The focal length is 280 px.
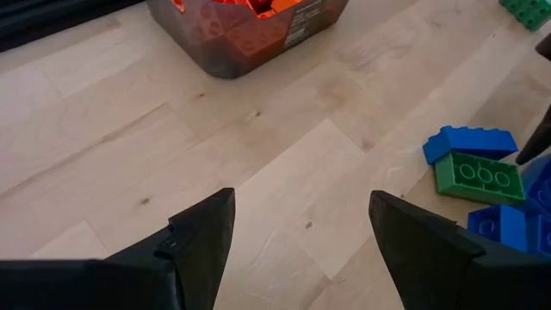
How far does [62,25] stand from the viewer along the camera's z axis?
0.809ft

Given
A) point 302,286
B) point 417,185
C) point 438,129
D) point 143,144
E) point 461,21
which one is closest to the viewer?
point 302,286

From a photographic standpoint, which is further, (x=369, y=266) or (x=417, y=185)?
(x=417, y=185)

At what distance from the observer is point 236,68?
0.813ft

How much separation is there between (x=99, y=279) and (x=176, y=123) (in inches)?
8.06

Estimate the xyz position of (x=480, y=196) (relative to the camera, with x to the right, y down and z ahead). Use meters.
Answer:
(0.173, 0.033, 0.235)

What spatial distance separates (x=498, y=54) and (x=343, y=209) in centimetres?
30.3

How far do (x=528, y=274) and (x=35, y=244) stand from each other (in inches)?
9.41

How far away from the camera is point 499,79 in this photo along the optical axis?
32.2 centimetres

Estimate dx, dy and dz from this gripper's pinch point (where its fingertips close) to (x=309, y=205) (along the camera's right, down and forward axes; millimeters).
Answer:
(15, 18, 109)

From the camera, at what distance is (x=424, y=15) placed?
0.351m

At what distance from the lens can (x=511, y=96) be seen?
31.3 cm

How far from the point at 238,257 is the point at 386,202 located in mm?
131

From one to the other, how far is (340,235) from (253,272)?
71 mm

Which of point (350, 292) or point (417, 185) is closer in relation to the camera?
point (350, 292)

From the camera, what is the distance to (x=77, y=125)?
0.215 m

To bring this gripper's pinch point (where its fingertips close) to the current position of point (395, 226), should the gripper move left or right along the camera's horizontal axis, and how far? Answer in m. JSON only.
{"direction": "right", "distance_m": 0.027}

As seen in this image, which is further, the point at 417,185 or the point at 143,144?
the point at 417,185

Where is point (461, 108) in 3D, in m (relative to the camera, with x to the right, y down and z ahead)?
(0.194, -0.052, 0.291)

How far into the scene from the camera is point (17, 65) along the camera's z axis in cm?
22.7

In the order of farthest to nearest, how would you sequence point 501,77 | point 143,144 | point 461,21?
point 461,21, point 501,77, point 143,144

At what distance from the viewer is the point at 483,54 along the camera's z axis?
0.336m

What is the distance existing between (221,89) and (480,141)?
22.8 cm

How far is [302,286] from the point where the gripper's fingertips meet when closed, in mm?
108

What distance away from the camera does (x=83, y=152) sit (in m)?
0.206

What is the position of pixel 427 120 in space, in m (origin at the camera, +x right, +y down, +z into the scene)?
(0.149, -0.038, 0.276)

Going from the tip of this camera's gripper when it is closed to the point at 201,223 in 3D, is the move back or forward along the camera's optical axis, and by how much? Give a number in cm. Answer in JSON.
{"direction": "back", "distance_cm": 3.3}
